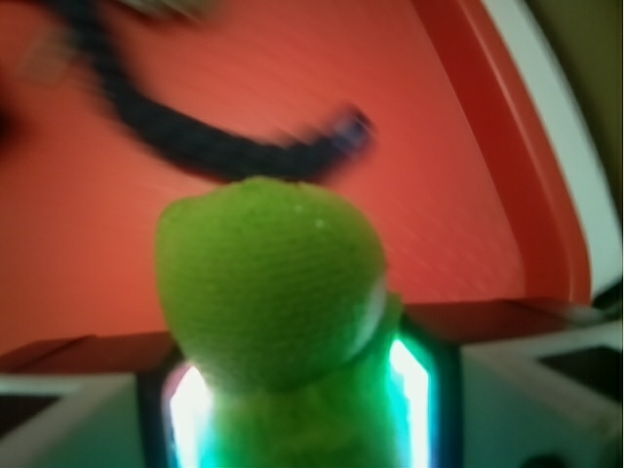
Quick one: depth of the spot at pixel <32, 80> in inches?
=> 4.7 inches
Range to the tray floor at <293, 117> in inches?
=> 5.1 inches
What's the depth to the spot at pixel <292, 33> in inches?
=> 5.2 inches
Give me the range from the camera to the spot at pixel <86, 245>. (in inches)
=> 4.7 inches
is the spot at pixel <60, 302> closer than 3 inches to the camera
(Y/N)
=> N
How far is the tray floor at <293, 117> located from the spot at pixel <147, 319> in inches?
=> 3.8 inches
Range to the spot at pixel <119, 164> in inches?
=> 4.8 inches
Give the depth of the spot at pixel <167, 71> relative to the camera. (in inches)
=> 5.0 inches
